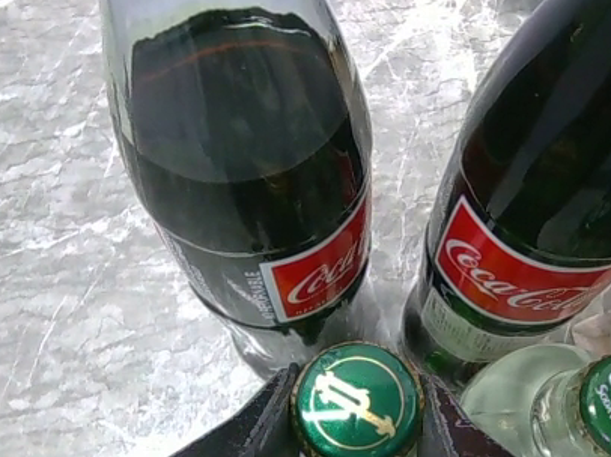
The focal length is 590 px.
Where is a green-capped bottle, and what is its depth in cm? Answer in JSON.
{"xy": [357, 396], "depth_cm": 11.8}
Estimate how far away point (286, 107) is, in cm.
11.4
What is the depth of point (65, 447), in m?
0.29
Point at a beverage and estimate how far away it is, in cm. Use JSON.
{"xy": [598, 116], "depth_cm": 11.5}
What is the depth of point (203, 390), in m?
0.30
